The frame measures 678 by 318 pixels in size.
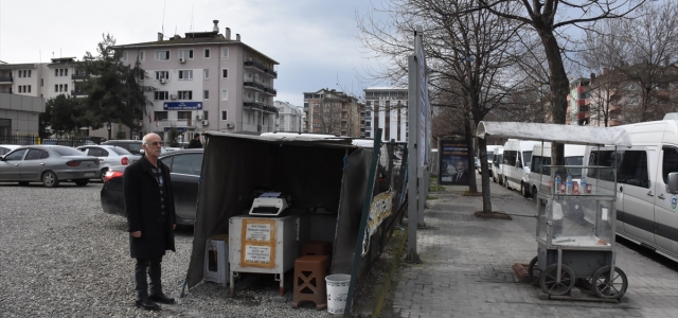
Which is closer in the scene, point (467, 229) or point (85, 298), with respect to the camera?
point (85, 298)

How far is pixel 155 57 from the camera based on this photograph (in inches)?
2953

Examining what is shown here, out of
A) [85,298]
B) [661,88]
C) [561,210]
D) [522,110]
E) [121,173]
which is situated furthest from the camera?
[661,88]

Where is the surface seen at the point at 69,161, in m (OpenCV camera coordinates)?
(-9.41, 0.09, 19.69)

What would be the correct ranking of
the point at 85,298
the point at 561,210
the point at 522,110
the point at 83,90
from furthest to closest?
the point at 83,90 → the point at 522,110 → the point at 561,210 → the point at 85,298

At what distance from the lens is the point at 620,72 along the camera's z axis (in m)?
33.9

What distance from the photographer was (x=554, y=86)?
1327 centimetres

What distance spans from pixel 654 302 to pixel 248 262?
205 inches

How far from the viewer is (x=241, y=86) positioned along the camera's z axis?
7306 centimetres

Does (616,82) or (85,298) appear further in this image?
(616,82)

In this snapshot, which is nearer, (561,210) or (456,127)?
(561,210)

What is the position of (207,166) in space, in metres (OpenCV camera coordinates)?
(-1.66, 0.10, 7.11)

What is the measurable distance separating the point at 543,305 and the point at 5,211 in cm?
1125

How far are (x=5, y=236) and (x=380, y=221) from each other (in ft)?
20.8

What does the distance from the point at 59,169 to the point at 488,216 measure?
1440cm

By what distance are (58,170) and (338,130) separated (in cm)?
5128

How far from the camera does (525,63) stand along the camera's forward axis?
17797 mm

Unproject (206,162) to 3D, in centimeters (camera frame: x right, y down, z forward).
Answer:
(-167, 5, 706)

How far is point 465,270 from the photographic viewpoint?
9055 millimetres

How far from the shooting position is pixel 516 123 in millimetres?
7828

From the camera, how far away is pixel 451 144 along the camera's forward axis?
80.9 ft

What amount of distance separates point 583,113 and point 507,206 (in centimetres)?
2717

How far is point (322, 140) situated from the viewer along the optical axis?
6.37 meters
